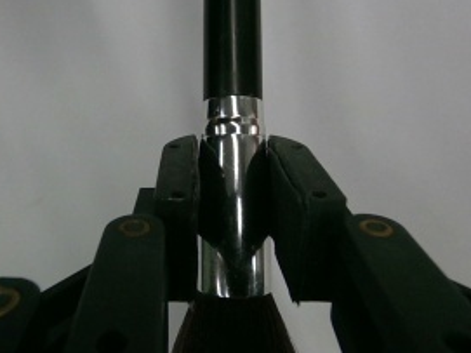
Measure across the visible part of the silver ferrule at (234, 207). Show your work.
Real size ~ 4.3 cm
Endpoints: (234, 96), (234, 296)
Size in pixels = 296 - 96 = 200 px
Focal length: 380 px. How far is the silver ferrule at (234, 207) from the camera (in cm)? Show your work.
Depth = focal length * real size / size in pixels = 380 * 4.3 / 200 = 8.2 cm
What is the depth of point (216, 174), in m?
0.084
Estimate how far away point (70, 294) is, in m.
0.065
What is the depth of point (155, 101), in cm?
17.0
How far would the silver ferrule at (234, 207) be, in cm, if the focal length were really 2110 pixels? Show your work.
Depth = focal length * real size / size in pixels = 2110 * 4.3 / 200 = 45.4 cm
